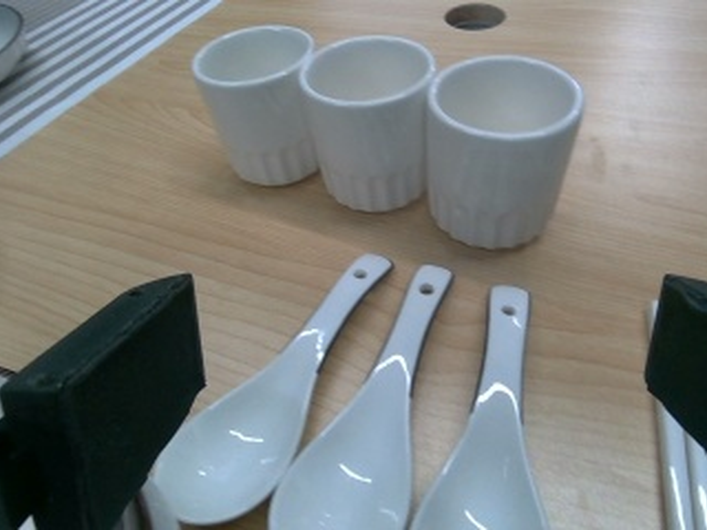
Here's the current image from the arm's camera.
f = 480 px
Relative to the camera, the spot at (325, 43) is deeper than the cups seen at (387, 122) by 7.1 in.
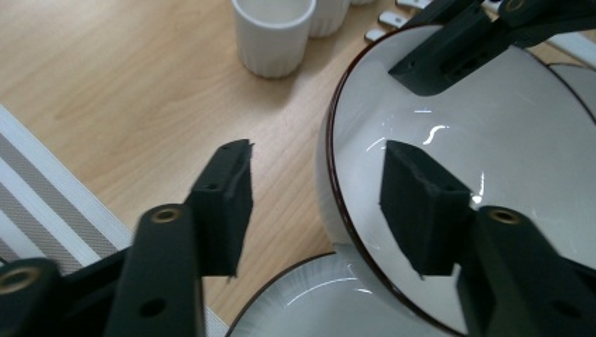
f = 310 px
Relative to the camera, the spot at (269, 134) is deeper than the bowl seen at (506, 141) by 3.8 in.
